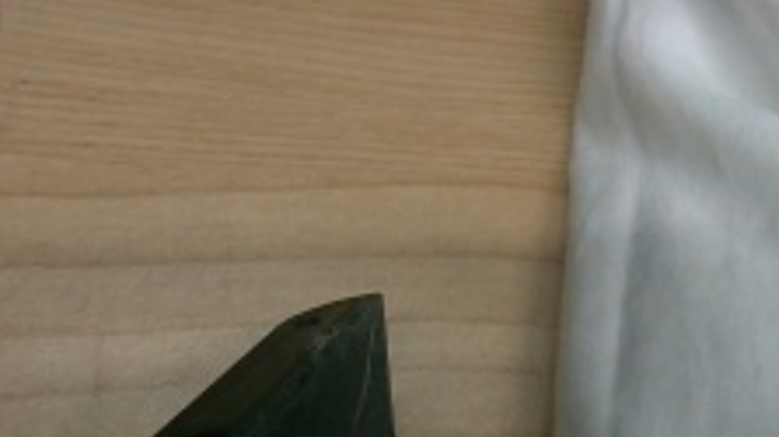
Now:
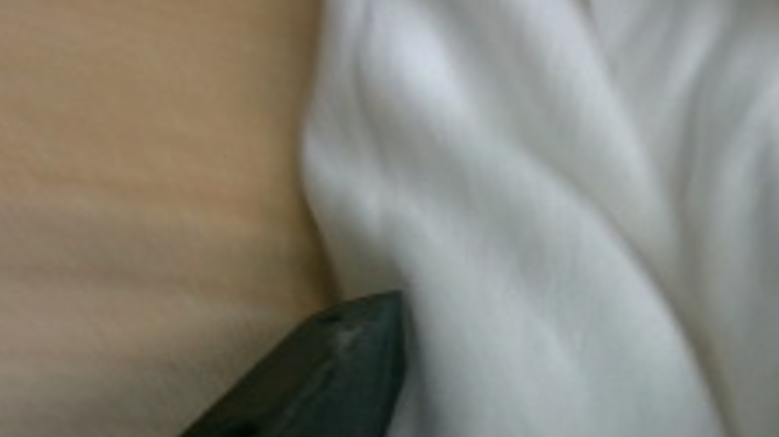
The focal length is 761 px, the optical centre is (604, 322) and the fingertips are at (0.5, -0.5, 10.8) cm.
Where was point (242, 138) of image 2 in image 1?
[544, 132]
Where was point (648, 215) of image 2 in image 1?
out of view
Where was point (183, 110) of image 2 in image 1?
[493, 114]
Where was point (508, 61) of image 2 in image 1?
[757, 22]
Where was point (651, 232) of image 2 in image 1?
out of view
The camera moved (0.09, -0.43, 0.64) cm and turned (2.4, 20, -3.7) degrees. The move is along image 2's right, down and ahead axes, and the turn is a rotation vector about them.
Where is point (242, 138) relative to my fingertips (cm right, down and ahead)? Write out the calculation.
Same point in image 1: (544, 132)
Lens distortion: small, but there's too little parallax to triangulate reliably
Estimated depth ≈ 11.6 cm
Right of the camera = (x - centre x) × depth / focal length = (242 - 604) × 11.6 / 761 = -5.5 cm
Down from the camera = (y - centre y) × depth / focal length = (138 - 322) × 11.6 / 761 = -2.8 cm
From the fingertips = (right, down, depth) - fingertips = (-5.5, -2.8, 11.6) - (0.5, -0.5, 10.8) = (-6.0, -2.3, 0.8) cm
Would closing now pinch that exact spot? no
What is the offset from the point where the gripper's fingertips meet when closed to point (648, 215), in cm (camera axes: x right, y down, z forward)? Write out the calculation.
Same point in image 1: out of view, so can't triangulate
Estimated depth ≈ 11.4 cm
Right of the camera = (x - centre x) × depth / focal length = (648 - 604) × 11.4 / 761 = 0.7 cm
Down from the camera = (y - centre y) × depth / focal length = (215 - 322) × 11.4 / 761 = -1.6 cm
From the fingertips = (right, down, depth) - fingertips = (0.7, -1.6, 11.4) - (0.5, -0.5, 10.8) = (0.2, -1.1, 0.6) cm
Would closing now pinch that exact spot? maybe
